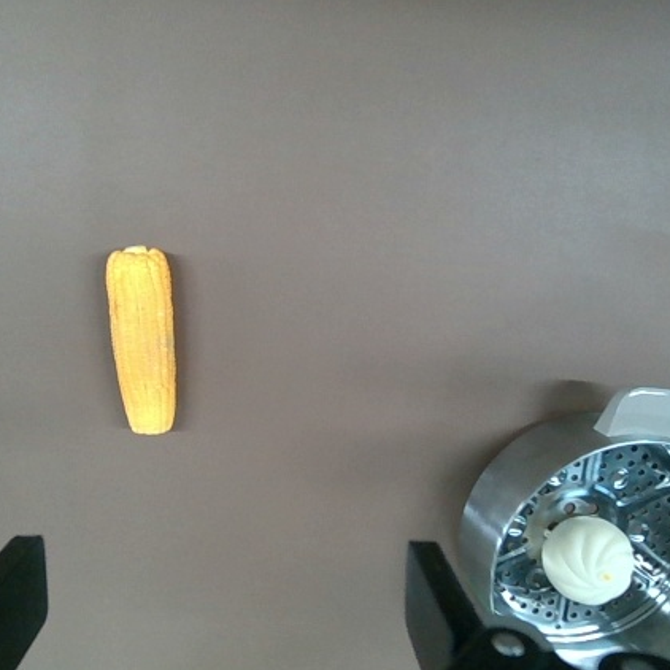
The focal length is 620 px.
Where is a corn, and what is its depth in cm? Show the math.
Location: (138, 292)
Endpoints: (136, 246), (148, 433)
Size in the image = sqrt((148 - 136)**2 + (433 - 246)**2) = 187 px
Real size ~ 15.6 cm
Depth = focal length * real size / size in the image = 620 * 15.6 / 187 = 51.7 cm
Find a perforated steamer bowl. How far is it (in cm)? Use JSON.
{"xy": [623, 467], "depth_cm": 56.9}
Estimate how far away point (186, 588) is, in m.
0.573
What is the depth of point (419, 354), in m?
0.543
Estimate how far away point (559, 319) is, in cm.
54.4
